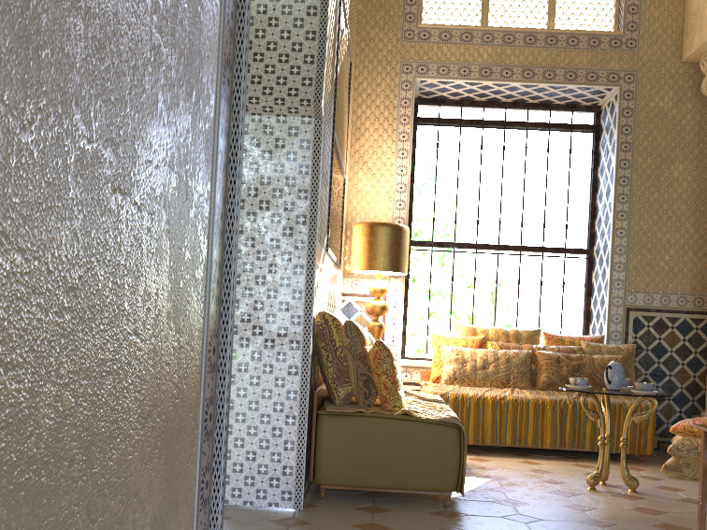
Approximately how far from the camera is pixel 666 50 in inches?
457

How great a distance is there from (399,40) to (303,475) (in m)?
7.26

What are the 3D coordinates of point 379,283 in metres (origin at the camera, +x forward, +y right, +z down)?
(10.65, 0.33, 0.24)

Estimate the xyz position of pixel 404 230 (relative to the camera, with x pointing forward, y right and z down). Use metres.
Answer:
(10.56, 0.65, -0.43)

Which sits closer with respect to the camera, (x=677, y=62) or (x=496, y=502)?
(x=496, y=502)

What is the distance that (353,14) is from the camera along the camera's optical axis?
1091 centimetres

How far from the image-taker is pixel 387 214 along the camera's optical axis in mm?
11579

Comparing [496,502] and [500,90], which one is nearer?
[496,502]

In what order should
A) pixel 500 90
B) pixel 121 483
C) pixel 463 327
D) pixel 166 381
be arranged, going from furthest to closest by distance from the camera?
pixel 500 90
pixel 463 327
pixel 166 381
pixel 121 483

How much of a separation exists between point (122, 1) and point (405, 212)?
32.2 ft

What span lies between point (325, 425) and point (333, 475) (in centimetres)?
42

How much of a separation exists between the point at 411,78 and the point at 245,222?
5.84 meters

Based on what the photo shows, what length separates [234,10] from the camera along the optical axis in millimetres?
3028

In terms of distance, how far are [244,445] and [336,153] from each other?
3751 millimetres

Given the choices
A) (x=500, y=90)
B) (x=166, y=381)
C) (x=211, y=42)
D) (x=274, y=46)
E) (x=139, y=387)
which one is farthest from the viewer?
(x=500, y=90)

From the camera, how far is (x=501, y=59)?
11.7 m

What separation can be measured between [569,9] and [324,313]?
23.5 feet

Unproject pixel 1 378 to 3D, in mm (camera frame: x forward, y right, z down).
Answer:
(1296, -555, 178)

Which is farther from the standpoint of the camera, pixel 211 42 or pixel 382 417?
pixel 382 417

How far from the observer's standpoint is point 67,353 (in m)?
1.57

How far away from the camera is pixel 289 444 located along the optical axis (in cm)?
643

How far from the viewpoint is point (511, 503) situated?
7.11m

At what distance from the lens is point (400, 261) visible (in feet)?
34.4
